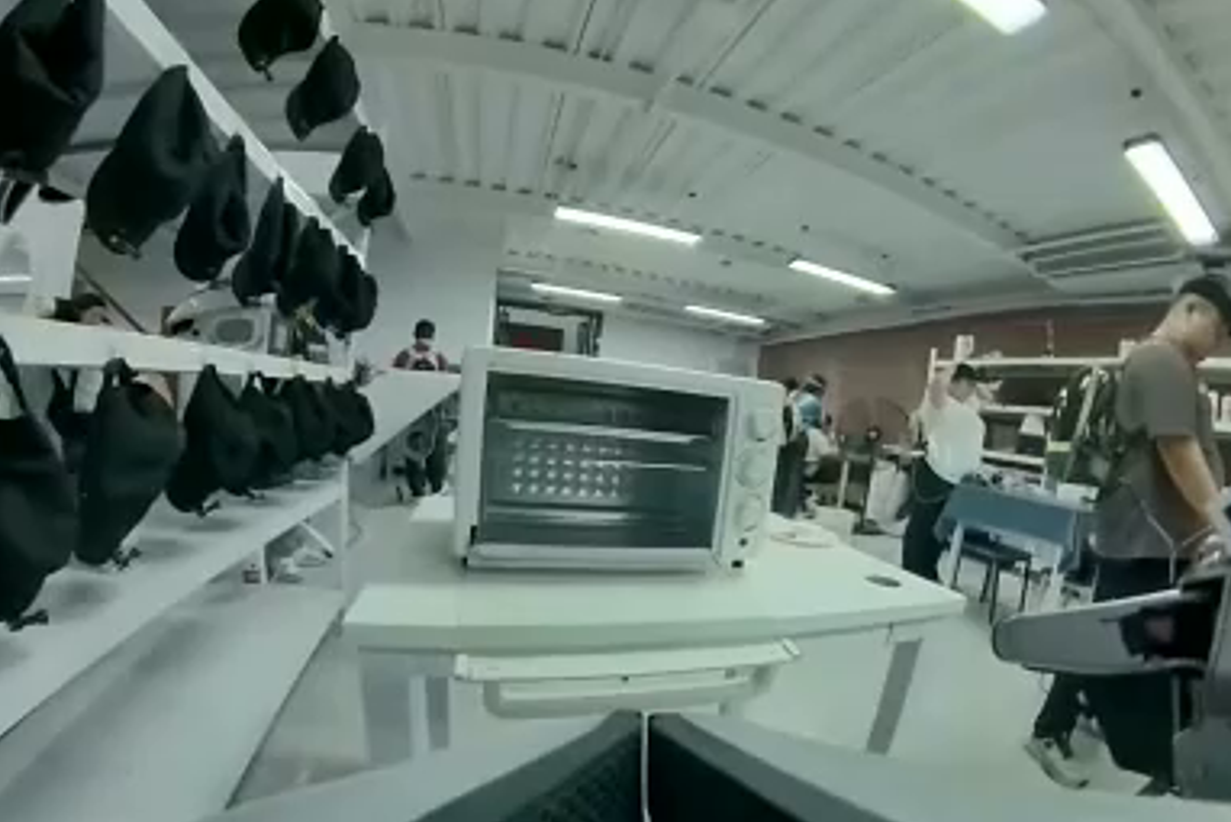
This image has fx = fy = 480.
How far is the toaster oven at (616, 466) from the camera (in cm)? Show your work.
Physical size ≈ 40.7 cm
Edges: (460, 456), (772, 477)
Apparent size = sqrt((772 - 460)^2 + (477 - 456)^2) = 313 px
Depth = focal length * physical size / apparent size = 480 * 40.7 / 313 = 62.4 cm
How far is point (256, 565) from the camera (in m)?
1.62
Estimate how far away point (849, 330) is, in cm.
505.0
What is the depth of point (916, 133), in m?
2.37
